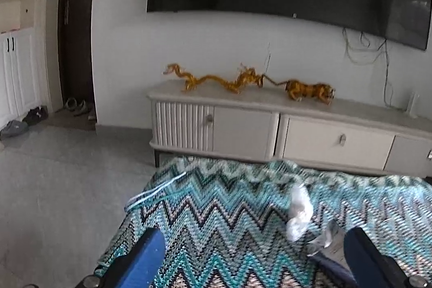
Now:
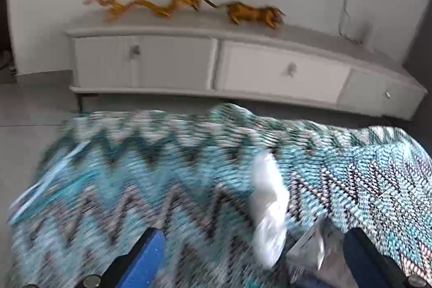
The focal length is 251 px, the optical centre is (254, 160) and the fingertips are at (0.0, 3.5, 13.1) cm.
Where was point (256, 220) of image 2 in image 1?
[289, 219]
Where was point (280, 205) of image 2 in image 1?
[306, 214]
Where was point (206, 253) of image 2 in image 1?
[257, 237]
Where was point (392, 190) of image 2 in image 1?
[398, 217]
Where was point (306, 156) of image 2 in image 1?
[330, 191]
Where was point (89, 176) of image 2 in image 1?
[187, 191]
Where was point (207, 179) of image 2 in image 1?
[263, 200]
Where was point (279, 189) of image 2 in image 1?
[307, 204]
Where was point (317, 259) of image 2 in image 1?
[325, 243]
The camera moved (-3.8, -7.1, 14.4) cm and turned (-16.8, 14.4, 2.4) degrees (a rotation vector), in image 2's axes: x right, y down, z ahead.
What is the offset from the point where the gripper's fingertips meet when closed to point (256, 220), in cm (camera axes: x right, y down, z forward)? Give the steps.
Match in image 1: (289, 219)
Lens distortion: small
Without the rotation = (289, 219) rotated by (16.8, -14.4, -2.4) degrees = (226, 144)
Parallax in y = 144 − 220 = -76 px
Pixels from centre = 144 − 160 = -16 px
Depth = (focal length × move down − pixels from centre × move ahead) ÷ parallax = (251 × (-7.1) − (-16) × 14.4) ÷ (-76) = (-1782.1 − (-230.4)) ÷ (-76) = -1551.7 ÷ (-76) = 20.4 cm
Right of the camera = (x − centre x) × depth ÷ focal length = (256 − 254) × 20.4 ÷ 251 = 0.2 cm
Down from the camera = (y − centre y) × depth ÷ focal length = (220 − 160) × 20.4 ÷ 251 = 4.9 cm
Offset = (right, down, depth) − fingertips = (0.2, 4.9, 20.4) − (0.0, 3.5, 13.1) = (0.2, 1.4, 7.3) cm
If I closed now, would that point be between the fingertips? no
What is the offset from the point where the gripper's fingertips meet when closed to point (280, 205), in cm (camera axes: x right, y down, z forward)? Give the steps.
Match in image 1: (306, 214)
Lens distortion: small
Without the rotation = (306, 214) rotated by (16.8, -14.4, -2.4) degrees = (242, 138)
Parallax in y = 138 − 205 = -67 px
Pixels from centre = 138 − 160 = -22 px
Depth = (focal length × move down − pixels from centre × move ahead) ÷ parallax = (251 × (-7.1) − (-22) × 14.4) ÷ (-67) = (-1782.1 − (-316.8)) ÷ (-67) = -1465.3 ÷ (-67) = 21.9 cm
Right of the camera = (x − centre x) × depth ÷ focal length = (280 − 254) × 21.9 ÷ 251 = 2.3 cm
Down from the camera = (y − centre y) × depth ÷ focal length = (205 − 160) × 21.9 ÷ 251 = 3.9 cm
Offset = (right, down, depth) − fingertips = (2.3, 3.9, 21.9) − (0.0, 3.5, 13.1) = (2.3, 0.4, 8.8) cm
If I closed now, would that point be between the fingertips? no
